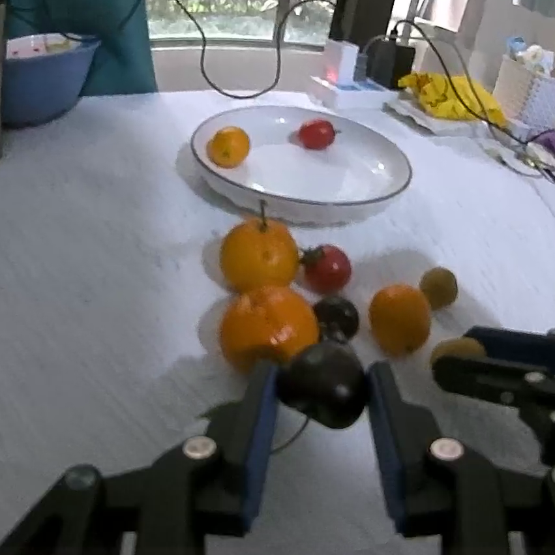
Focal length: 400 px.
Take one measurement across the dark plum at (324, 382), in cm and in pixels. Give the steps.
Real size ≈ 2.4 cm
Edges: (306, 415), (346, 346)
Size in the image = √((346 − 306)² + (415 − 346)²) = 80 px
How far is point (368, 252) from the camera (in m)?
0.264
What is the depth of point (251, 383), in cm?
10.5
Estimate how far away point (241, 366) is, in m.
0.162
